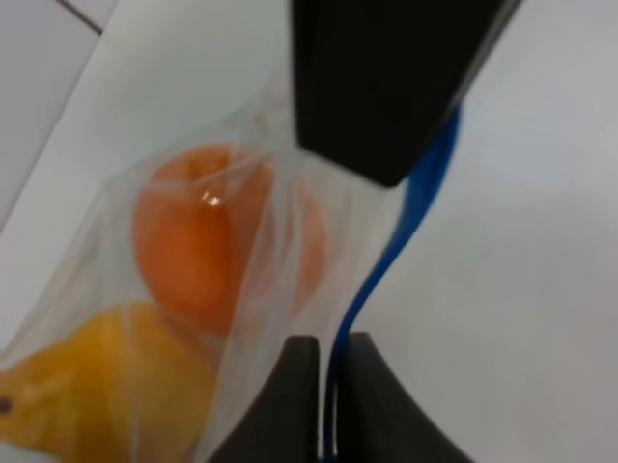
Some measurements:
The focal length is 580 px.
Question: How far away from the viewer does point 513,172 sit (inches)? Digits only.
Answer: 8

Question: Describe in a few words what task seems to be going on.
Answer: Handling a bag of produce

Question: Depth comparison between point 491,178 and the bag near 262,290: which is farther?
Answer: bag near 262,290

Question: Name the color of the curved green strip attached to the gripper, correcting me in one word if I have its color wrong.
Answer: Blue

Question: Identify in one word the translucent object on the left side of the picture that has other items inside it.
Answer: Bag

